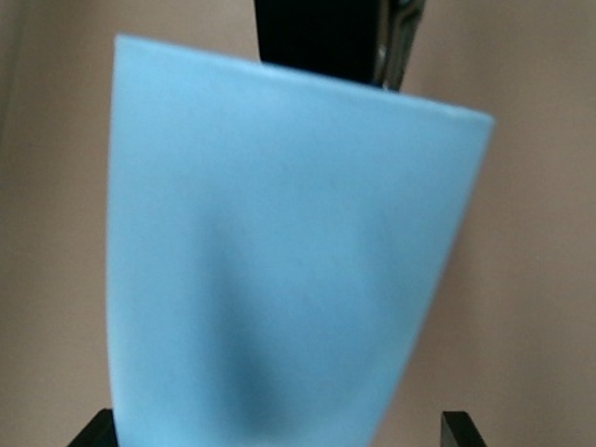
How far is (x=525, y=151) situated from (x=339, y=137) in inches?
20.47

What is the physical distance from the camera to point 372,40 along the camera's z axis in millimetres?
165

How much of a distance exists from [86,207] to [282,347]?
1.674 feet

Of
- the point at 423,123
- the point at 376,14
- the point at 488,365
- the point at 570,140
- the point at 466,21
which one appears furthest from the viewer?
the point at 466,21

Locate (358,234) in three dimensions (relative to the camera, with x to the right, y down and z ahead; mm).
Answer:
(15, 3, 130)

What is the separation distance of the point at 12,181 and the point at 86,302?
0.557 ft

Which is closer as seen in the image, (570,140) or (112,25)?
(570,140)

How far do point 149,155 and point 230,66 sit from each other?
2.8 cm

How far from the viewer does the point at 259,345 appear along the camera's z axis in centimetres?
12.9

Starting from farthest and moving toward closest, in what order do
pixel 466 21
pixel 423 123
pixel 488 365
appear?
pixel 466 21
pixel 488 365
pixel 423 123

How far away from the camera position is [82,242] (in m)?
0.573

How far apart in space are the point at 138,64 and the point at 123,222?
37mm

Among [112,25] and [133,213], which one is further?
[112,25]

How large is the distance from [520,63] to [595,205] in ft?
0.618

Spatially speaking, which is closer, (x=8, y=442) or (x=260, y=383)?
(x=260, y=383)

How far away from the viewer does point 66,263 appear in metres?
0.567

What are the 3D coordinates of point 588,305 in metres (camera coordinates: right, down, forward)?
(0.294, 0.083, 0.522)

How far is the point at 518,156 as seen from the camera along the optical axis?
57.6cm

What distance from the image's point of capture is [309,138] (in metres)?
0.121

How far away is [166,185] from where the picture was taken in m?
0.124

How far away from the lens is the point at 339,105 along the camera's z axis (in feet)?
0.392

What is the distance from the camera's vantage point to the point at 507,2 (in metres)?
0.639

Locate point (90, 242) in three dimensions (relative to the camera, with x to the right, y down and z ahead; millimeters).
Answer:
(-220, 20, 572)
